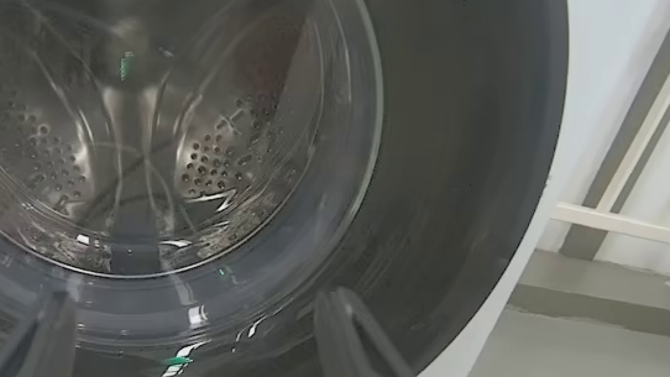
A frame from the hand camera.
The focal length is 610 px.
(1) What distance separates the surface at (313,106) from the surface at (375,192)?
[A] 6 centimetres [B] 2 centimetres [C] 1 centimetre [D] 4 centimetres
Solution: A
(2) What's the depth of the surface at (313,106) in this frame?
[A] 18 centimetres [B] 37 centimetres [C] 4 centimetres [D] 9 centimetres
Solution: B
(3) The surface at (8,231) and the surface at (622,141): which of them is farther from the lens?
[A] the surface at (8,231) [B] the surface at (622,141)
Solution: B
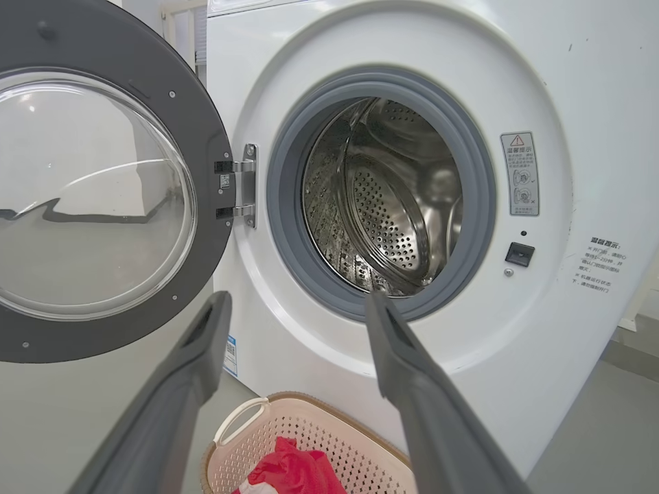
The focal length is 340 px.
(4) What distance separates the surface at (229,197) from the surface at (517,158)?
[A] 37 centimetres [B] 81 centimetres [C] 17 centimetres [D] 176 centimetres
Solution: A
(5) What's the depth of the surface at (489,384) in this frame?
[A] 39 centimetres [B] 23 centimetres
Solution: A
(6) The surface at (229,197) and the surface at (517,158): which of them is farther from the lens?
[A] the surface at (229,197) [B] the surface at (517,158)
Solution: A
